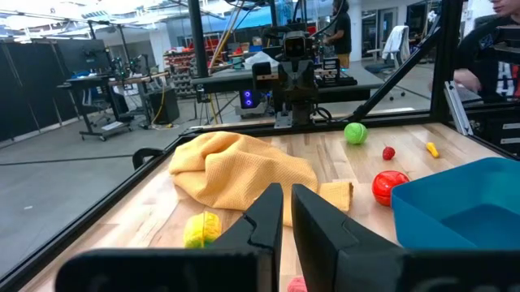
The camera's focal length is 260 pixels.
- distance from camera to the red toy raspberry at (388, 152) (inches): 20.7
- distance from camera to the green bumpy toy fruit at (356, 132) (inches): 24.1
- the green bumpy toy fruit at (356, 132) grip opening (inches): 2.0
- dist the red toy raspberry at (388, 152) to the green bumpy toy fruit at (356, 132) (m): 0.104
